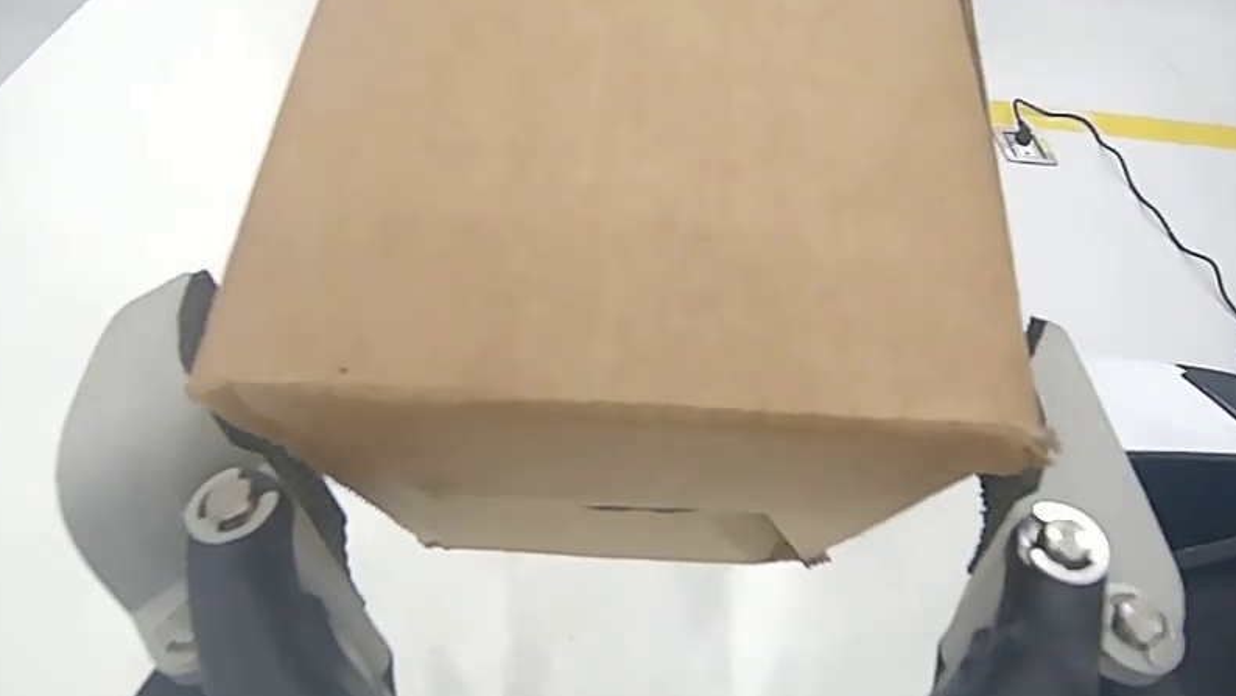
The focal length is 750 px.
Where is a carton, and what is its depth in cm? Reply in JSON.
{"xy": [618, 162], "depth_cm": 8.7}
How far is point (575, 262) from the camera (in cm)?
8.1
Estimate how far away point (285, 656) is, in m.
0.070
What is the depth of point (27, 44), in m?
1.503
